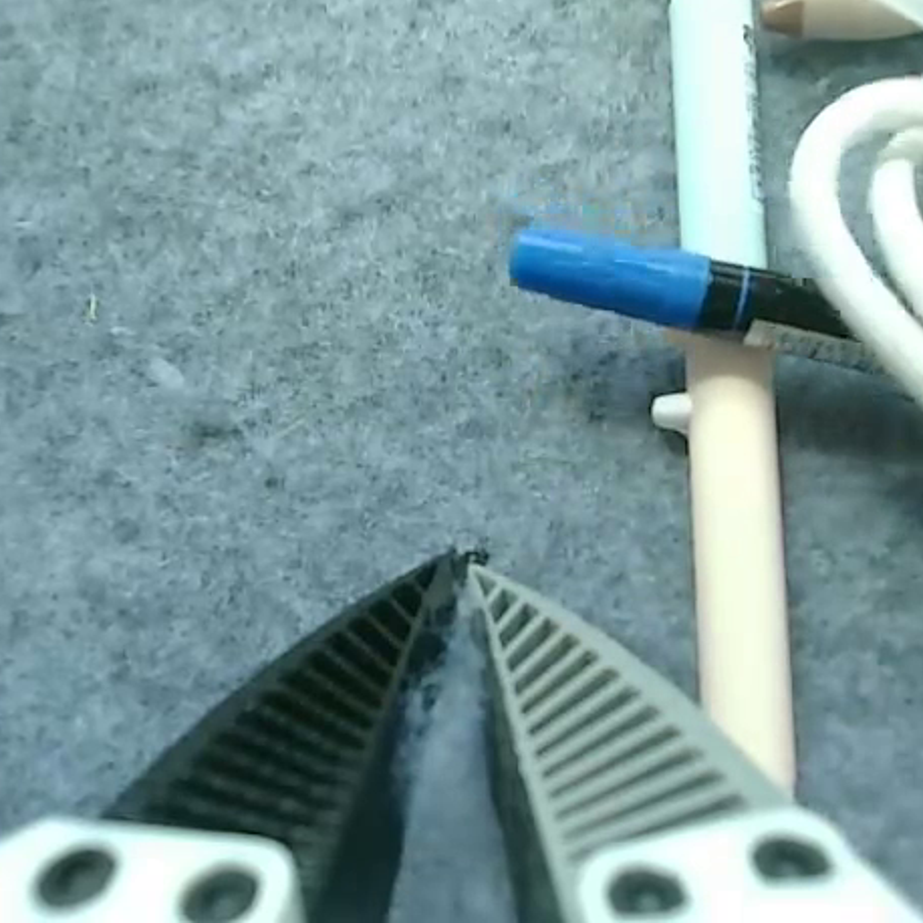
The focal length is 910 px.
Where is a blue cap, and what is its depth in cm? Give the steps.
Pixel: (657, 287)
Opposite edges: (511, 260), (704, 294)
Apparent span = sqrt((704 - 511)^2 + (294 - 260)^2) = 196 px
Real span ≈ 2.6 cm
Depth = focal length * real span / apparent span = 910 * 2.6 / 196 = 12.1 cm
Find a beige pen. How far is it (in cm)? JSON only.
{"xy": [823, 7], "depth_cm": 13.7}
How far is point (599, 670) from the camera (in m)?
0.10
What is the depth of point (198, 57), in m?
0.16
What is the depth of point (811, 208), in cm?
11.6
